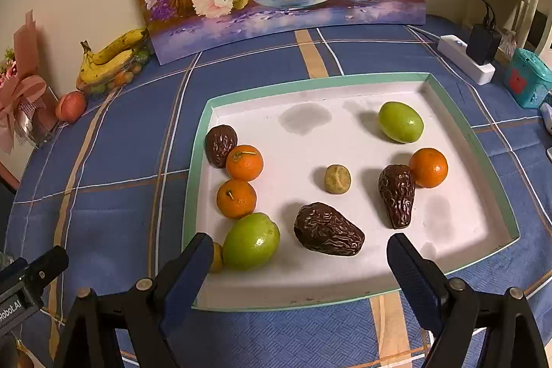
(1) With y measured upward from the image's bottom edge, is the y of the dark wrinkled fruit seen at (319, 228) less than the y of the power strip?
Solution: yes
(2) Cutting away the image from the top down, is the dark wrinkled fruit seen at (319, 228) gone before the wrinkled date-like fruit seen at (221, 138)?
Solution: no
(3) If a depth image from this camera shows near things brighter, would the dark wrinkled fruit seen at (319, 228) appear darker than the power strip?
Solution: no
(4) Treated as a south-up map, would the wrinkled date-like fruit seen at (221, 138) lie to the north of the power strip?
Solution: yes
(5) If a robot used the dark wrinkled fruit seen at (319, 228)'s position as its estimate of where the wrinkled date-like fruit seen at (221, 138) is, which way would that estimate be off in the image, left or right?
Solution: right
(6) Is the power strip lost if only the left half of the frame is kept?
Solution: yes
